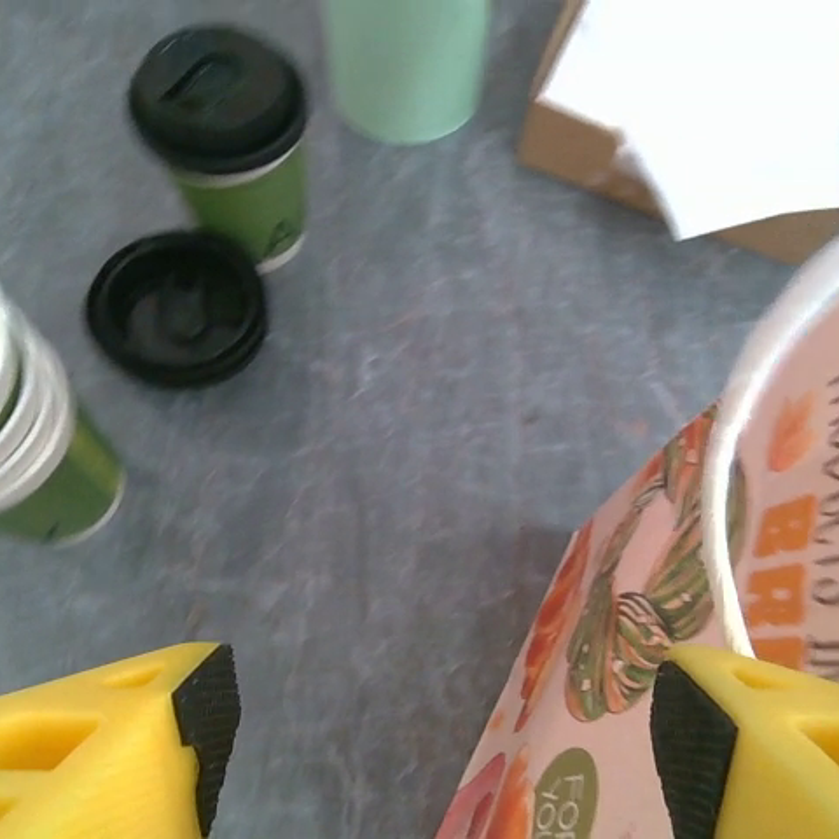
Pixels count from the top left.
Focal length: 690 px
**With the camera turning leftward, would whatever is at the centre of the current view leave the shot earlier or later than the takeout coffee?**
earlier

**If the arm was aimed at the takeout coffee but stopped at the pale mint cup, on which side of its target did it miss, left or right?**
right

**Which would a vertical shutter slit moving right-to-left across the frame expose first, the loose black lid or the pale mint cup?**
the pale mint cup

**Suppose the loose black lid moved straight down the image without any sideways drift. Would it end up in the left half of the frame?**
yes

